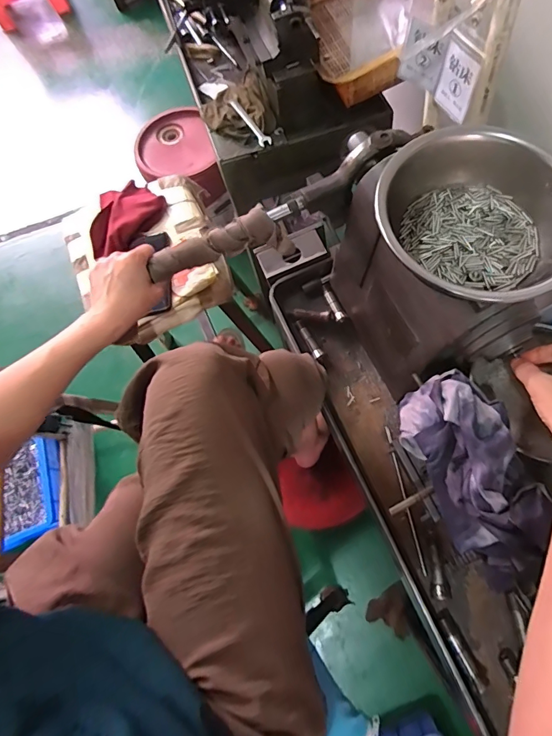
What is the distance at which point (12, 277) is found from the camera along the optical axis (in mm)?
1582

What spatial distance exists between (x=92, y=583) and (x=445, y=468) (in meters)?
0.349

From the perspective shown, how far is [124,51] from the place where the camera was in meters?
2.060

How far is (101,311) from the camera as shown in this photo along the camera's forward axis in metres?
0.477

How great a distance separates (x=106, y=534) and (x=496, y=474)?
1.274 feet

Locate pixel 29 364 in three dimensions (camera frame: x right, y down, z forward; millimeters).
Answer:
(-231, -8, 425)

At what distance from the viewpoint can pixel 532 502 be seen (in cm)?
36.2

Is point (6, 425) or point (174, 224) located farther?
point (174, 224)

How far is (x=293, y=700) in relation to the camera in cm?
39.0

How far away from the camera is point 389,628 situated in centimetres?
115.6

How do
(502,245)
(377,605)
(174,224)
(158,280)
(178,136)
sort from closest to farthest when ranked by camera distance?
(502,245)
(158,280)
(174,224)
(377,605)
(178,136)

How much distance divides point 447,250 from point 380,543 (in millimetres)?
1021

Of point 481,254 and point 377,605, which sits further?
point 377,605

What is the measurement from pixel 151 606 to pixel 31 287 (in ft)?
4.624

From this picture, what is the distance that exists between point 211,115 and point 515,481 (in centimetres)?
84.5

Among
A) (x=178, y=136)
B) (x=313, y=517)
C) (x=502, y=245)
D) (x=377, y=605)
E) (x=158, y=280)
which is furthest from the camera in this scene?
(x=178, y=136)

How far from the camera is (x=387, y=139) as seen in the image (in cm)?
44.5

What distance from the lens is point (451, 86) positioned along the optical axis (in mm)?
505

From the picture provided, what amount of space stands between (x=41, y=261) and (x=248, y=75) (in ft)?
3.739

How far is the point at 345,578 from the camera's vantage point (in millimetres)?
1217

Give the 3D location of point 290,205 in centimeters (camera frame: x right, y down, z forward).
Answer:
(1.9, -20.4, 50.1)

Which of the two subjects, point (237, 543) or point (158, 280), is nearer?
point (237, 543)

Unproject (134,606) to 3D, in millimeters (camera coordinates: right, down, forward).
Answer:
(-130, 219, 446)
